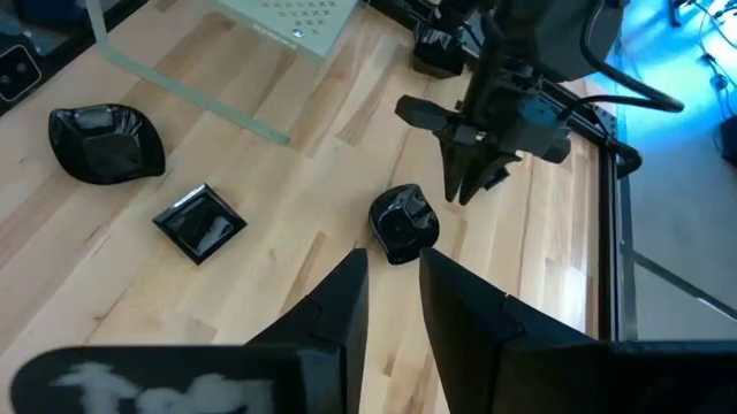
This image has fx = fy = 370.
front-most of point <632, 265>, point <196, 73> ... Point <196, 73>.
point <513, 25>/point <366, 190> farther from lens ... Point <366, 190>.
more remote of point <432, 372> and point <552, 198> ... Point <552, 198>.
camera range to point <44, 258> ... 12 in.
